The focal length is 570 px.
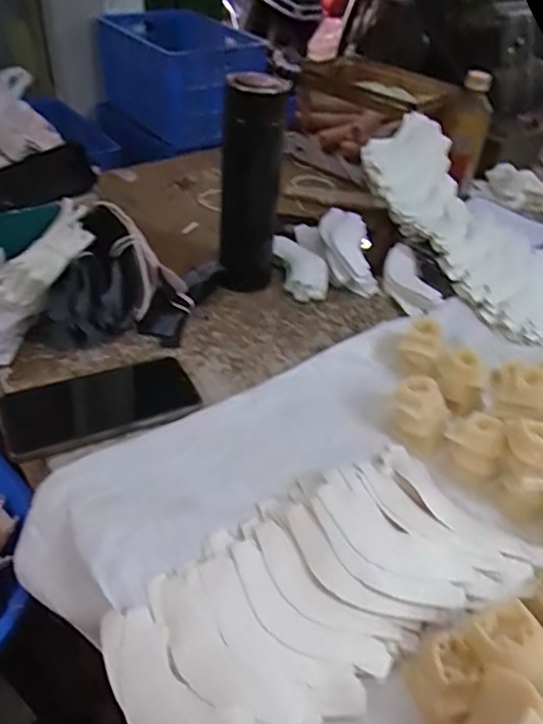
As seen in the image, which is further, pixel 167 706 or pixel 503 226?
pixel 503 226

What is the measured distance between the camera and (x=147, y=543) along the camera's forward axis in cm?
40.6

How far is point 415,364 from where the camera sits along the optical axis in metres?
0.589

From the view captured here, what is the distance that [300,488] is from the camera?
460 mm

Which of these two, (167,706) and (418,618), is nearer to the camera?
(167,706)

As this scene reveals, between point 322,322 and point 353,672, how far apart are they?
1.232ft

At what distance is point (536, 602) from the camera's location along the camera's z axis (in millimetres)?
382

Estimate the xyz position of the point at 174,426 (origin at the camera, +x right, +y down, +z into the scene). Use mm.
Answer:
(-84, 56, 496)

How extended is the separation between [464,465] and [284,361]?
204 mm

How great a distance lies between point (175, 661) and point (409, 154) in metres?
0.702

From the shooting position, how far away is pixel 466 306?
0.669m

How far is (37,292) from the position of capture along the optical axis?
0.552m

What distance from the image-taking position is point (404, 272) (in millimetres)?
715

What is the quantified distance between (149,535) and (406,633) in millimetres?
186

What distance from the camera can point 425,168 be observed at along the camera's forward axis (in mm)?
791

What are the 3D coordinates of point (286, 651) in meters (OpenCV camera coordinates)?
(0.009, 0.178, 0.353)

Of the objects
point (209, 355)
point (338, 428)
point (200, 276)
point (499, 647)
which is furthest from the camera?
point (200, 276)

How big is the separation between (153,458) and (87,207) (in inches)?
12.31

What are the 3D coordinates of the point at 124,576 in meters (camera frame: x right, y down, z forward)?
(-0.099, 0.144, 0.386)

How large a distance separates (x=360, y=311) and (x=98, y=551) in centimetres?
40.8

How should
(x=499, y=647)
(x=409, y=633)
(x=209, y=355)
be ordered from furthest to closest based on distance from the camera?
1. (x=209, y=355)
2. (x=409, y=633)
3. (x=499, y=647)

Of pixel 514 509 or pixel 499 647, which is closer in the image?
pixel 499 647

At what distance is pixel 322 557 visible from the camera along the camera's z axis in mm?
392
